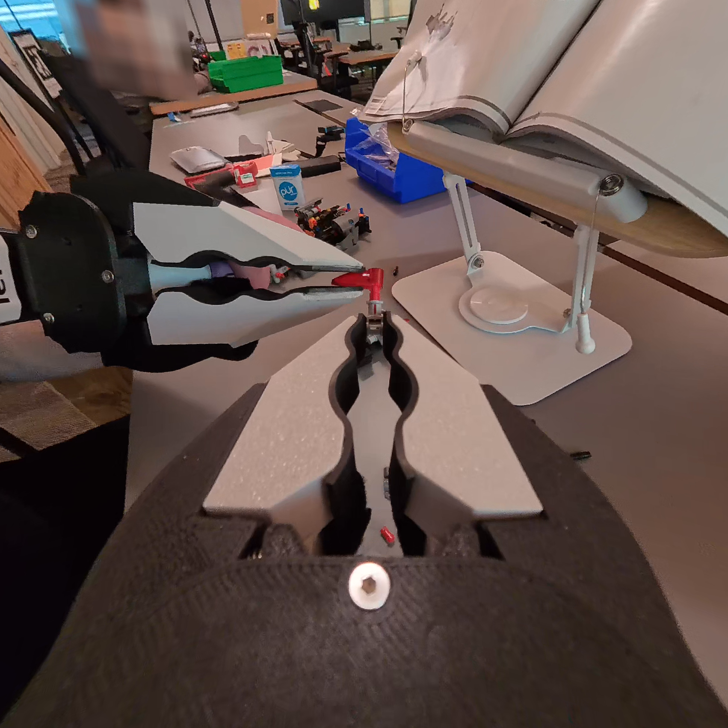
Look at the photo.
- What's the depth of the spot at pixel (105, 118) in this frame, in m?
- 0.87m
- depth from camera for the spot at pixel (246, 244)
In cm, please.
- 14cm
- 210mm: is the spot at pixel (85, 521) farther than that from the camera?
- yes
